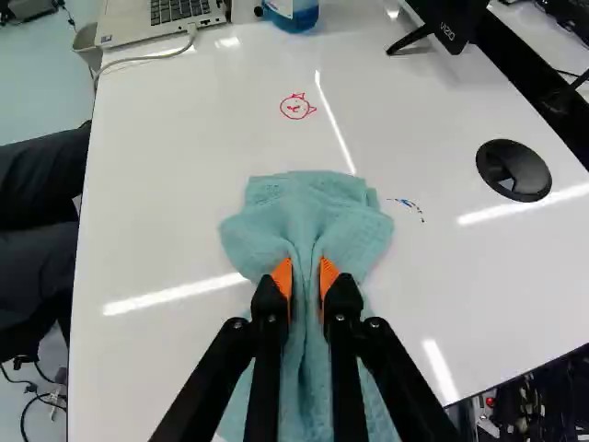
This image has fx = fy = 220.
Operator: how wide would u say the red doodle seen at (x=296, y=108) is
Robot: Best guess: 4.1 centimetres.
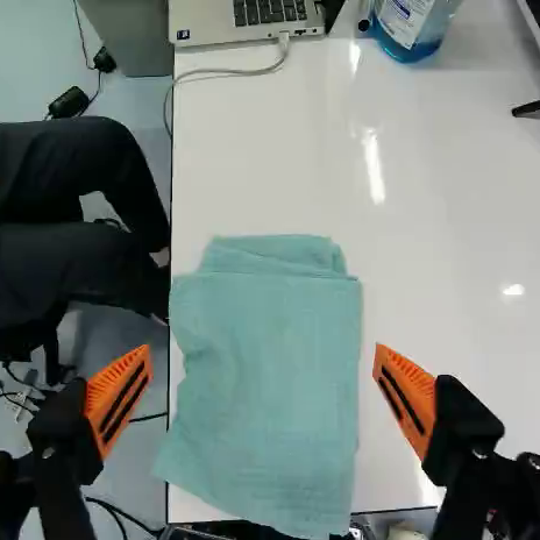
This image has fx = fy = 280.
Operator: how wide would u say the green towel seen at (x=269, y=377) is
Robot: Best guess: 16.8 centimetres.
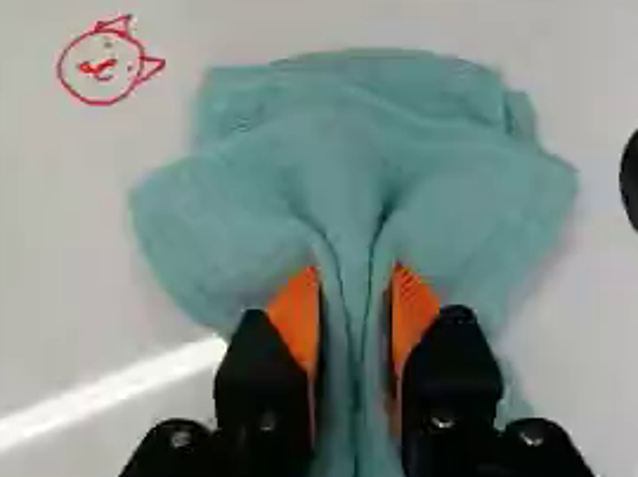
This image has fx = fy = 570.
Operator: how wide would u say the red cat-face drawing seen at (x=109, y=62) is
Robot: Best guess: 4.0 centimetres.
